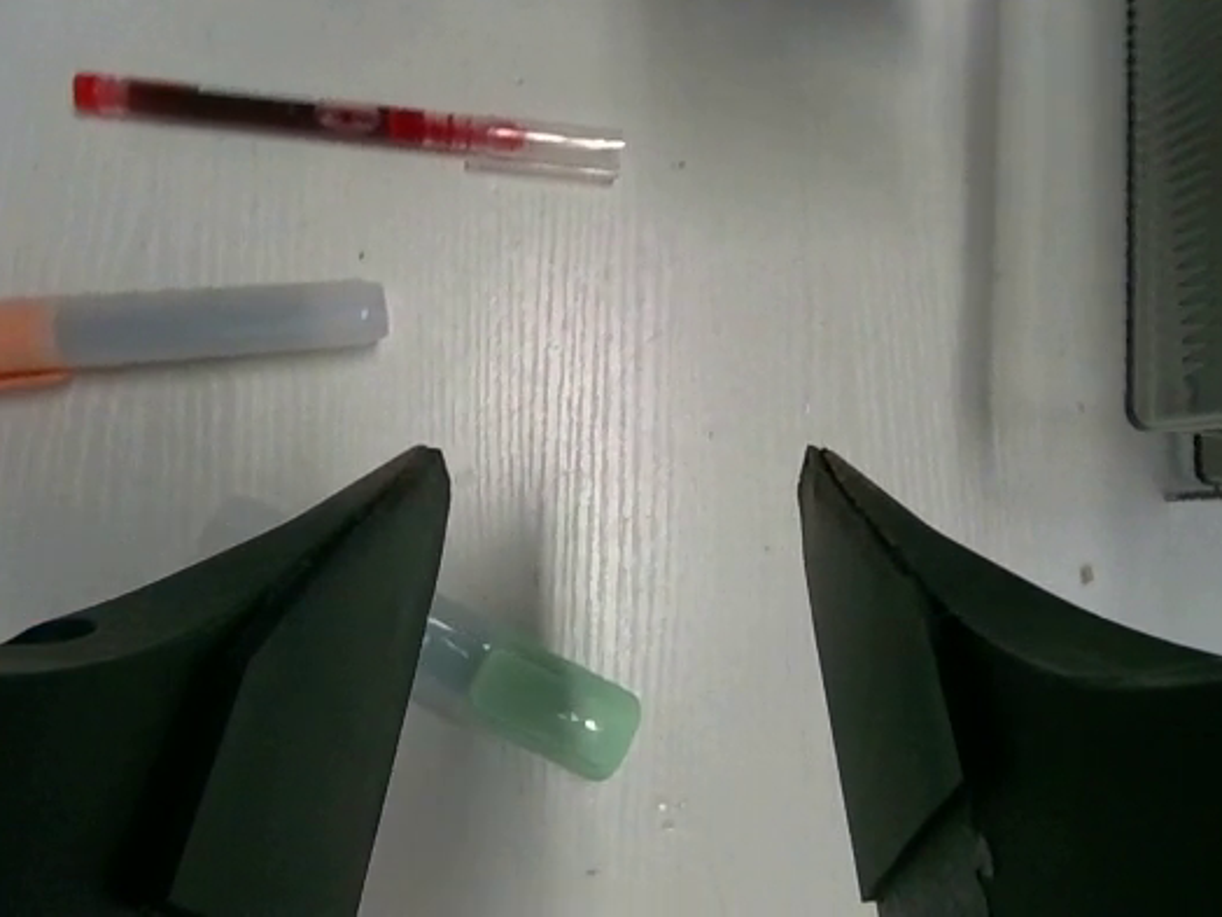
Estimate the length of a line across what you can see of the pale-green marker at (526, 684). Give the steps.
Real span ≈ 2.5 cm
Endpoints: (500, 738), (544, 649)
Span in pixels = √((544 - 500)² + (738 - 649)²) = 99 px
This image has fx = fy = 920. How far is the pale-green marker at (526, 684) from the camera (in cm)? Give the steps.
Depth = focal length × real span / span in pixels = 920 × 2.5 / 99 = 23.2 cm
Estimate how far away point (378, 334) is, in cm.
23.3
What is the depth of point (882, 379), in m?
0.289
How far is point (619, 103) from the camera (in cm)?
27.7
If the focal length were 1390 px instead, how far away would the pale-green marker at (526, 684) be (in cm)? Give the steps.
Depth = focal length × real span / span in pixels = 1390 × 2.5 / 99 = 35.1 cm
